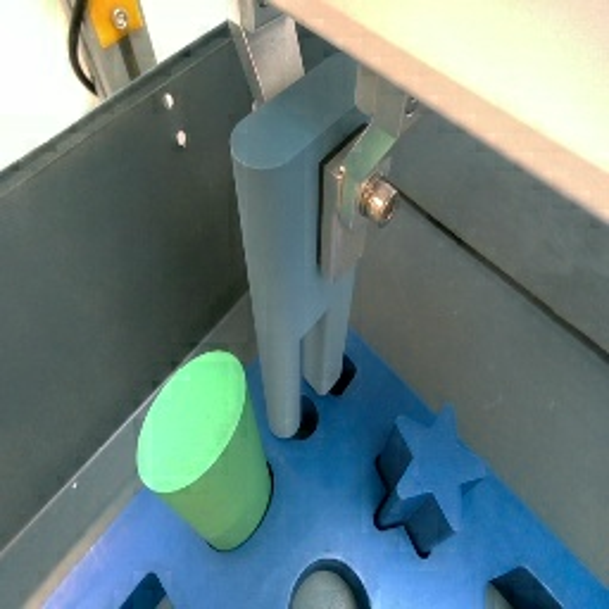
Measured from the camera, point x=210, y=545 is 199 mm away.
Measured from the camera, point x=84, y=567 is 196 mm away.
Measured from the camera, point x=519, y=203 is 316 mm away.
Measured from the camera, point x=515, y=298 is 322 mm away.
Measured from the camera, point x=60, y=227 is 211 mm away.
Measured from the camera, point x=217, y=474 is 125 mm away.
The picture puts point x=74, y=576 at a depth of 195 mm.
